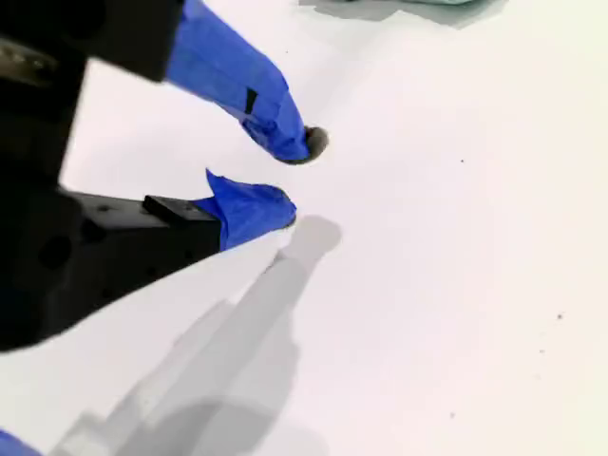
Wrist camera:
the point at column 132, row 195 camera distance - 19 centimetres
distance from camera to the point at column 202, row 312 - 15 centimetres
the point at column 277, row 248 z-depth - 15 centimetres
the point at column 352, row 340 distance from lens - 13 centimetres
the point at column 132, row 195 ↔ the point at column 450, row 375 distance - 17 centimetres
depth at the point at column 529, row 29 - 16 centimetres
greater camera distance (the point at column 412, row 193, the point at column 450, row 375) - the point at column 412, row 193
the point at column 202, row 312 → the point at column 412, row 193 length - 10 centimetres
